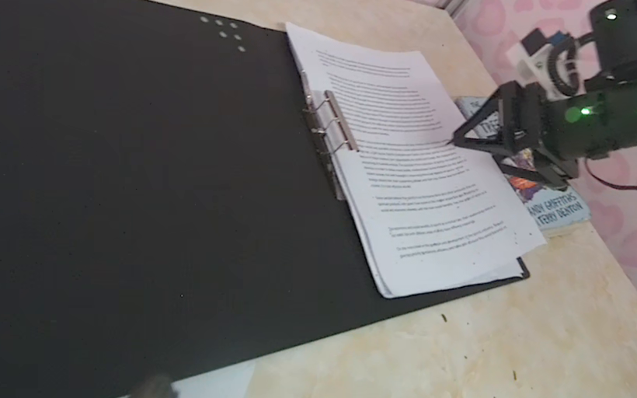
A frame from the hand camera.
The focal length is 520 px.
Compute the norm of the vector from the surface at (173, 52) to the surface at (326, 228). Give it in mm. Digits only.
Answer:
190
Compute the norm of the vector from the surface at (45, 203) to the surface at (538, 255). Give it in mm. Digits only.
Answer:
485
Compute the norm of the vector from the surface at (561, 172) to the surface at (412, 232). Give it in mm. Digits only.
Answer:
161
In terms of distance from the camera, does the surface at (562, 213) exceed the surface at (561, 172)?
Answer:
Yes.
Answer this for the image: the surface at (538, 255) closer to the camera than the surface at (173, 52)?
Answer:
No.
Depth to the surface at (45, 203), please. Give it in mm. Digits only.
Answer:
344
